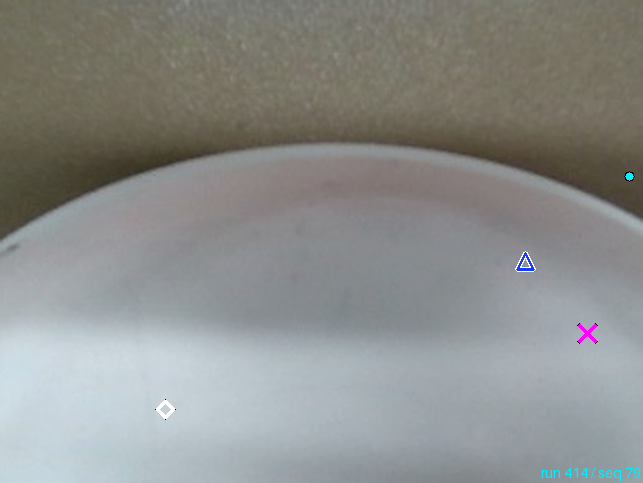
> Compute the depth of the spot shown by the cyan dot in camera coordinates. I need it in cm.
About 13.1 cm
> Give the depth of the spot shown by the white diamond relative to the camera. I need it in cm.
About 13.9 cm
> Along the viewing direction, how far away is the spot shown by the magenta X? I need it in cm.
About 12.9 cm
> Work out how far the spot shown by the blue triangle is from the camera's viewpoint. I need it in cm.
About 12.7 cm
